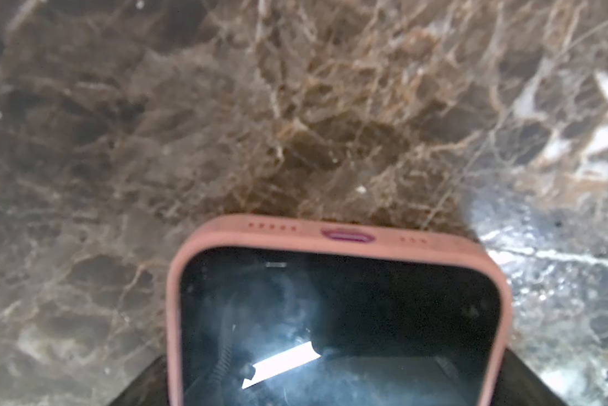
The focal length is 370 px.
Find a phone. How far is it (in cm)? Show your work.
Pixel: (338, 331)
Endpoints: (168, 353), (502, 353)
Size in pixels = 502 - 168 = 334 px
Real size ≈ 7.4 cm
Depth = focal length · real size / size in pixels = 370 · 7.4 / 334 = 8.2 cm
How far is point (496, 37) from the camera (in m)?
0.07
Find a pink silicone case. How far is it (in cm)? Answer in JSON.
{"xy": [261, 232], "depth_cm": 7.5}
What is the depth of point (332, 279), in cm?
7.6
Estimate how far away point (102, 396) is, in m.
0.10
